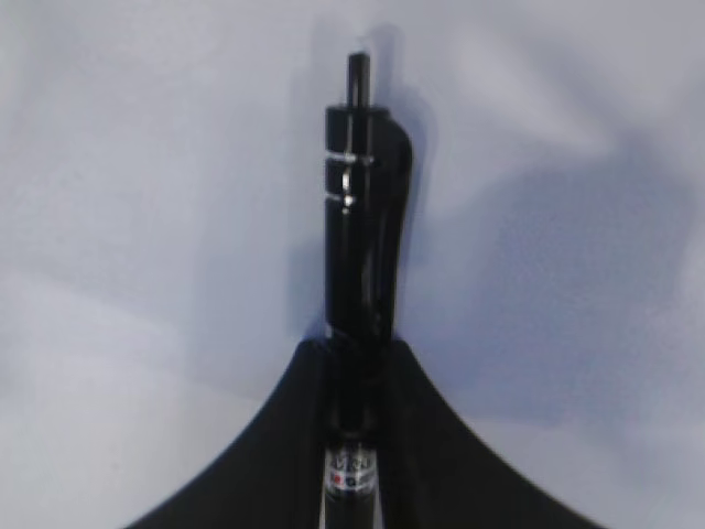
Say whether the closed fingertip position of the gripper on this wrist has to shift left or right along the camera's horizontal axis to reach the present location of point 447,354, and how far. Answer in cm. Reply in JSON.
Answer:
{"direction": "right", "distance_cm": 2.1}

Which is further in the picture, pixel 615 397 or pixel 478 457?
pixel 615 397

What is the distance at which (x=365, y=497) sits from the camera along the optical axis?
10.6cm

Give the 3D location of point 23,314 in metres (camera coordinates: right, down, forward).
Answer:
(-0.072, 0.016, 0.119)

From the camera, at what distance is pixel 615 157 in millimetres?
101

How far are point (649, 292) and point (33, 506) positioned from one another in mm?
156

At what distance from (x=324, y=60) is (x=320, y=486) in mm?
75

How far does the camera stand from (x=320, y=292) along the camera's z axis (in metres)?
0.114

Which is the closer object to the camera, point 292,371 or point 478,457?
point 478,457

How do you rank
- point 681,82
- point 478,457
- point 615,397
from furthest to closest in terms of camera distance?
point 615,397, point 681,82, point 478,457

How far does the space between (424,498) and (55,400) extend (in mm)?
100

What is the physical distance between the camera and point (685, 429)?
0.122 m

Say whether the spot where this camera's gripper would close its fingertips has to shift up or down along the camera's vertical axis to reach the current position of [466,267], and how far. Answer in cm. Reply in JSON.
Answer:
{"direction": "up", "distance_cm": 2.1}

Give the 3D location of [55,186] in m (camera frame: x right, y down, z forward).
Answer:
(-0.059, -0.011, 0.108)

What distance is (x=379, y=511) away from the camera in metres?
0.131

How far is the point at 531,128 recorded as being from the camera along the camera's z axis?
0.328 feet

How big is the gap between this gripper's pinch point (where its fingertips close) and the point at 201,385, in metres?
0.035

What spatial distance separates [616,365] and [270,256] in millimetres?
77

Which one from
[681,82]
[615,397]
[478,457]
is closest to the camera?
[478,457]

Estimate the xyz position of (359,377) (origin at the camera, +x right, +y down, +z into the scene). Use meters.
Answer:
(0.001, 0.025, 0.101)

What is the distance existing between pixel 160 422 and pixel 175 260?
0.138 feet

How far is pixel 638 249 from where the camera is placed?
4.23 inches

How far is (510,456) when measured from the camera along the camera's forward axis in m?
0.127

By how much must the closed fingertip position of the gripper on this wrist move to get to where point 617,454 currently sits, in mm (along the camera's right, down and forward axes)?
(61, 23, 4)

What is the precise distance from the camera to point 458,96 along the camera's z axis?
9.9 centimetres

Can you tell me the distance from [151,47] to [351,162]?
0.043 m

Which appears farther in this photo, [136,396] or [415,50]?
[136,396]
